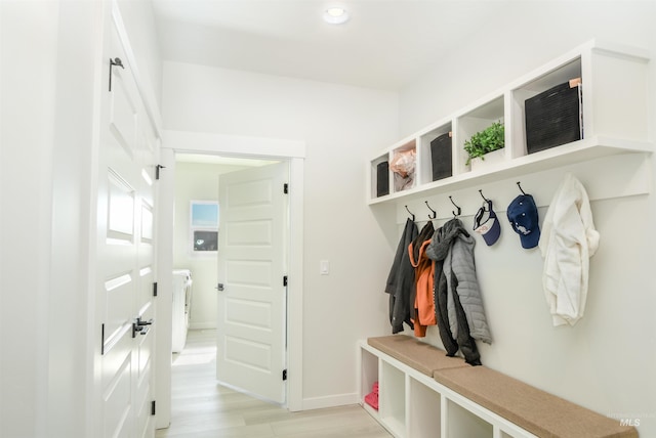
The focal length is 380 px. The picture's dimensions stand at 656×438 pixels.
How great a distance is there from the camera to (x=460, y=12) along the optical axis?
90.8 inches

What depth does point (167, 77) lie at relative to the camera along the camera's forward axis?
2879 mm

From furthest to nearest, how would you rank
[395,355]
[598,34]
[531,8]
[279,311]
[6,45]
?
[279,311], [395,355], [531,8], [598,34], [6,45]

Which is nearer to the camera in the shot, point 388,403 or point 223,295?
point 388,403

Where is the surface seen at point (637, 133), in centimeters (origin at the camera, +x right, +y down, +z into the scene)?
(121, -34, 150)

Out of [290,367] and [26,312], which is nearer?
[26,312]

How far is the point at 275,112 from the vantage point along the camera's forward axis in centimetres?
313

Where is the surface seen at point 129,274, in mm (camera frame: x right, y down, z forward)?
(-877, 247, 1694)

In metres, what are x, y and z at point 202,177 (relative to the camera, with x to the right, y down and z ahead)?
(-1.97, -0.65, 6.01)

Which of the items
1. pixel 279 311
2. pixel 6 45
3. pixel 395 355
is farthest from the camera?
pixel 279 311

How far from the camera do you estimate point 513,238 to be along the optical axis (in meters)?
2.15

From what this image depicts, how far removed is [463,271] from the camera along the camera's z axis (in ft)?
7.75

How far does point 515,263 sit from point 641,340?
0.69 meters

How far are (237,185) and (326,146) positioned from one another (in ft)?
3.15

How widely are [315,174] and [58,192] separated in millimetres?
2430

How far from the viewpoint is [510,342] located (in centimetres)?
214

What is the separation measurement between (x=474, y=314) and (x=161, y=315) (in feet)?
6.90

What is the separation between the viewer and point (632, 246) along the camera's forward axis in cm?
154

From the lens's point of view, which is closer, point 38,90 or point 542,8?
point 38,90

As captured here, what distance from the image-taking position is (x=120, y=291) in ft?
4.80

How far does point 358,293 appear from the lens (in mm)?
3246

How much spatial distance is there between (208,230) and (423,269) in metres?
4.17

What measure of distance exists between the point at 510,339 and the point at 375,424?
49.2 inches
